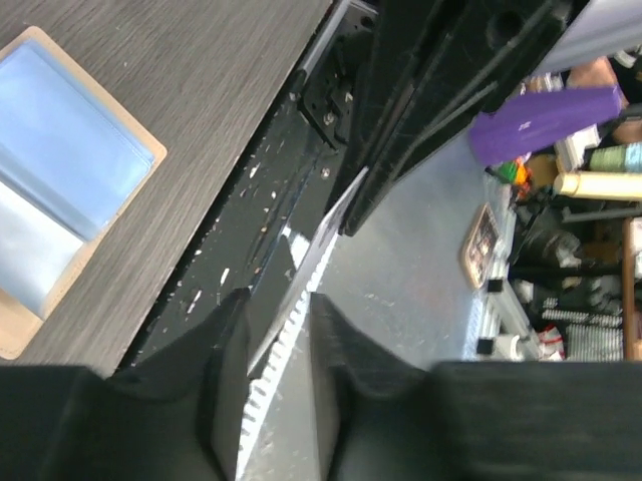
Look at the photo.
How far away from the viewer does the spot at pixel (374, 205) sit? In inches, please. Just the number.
6.2
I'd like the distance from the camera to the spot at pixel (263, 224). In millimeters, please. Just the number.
364
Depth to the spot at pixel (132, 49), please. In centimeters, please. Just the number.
28.2
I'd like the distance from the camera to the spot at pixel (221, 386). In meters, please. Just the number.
0.083
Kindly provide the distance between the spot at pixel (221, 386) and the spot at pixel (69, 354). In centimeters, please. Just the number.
20.1
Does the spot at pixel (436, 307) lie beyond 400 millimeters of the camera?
Yes.
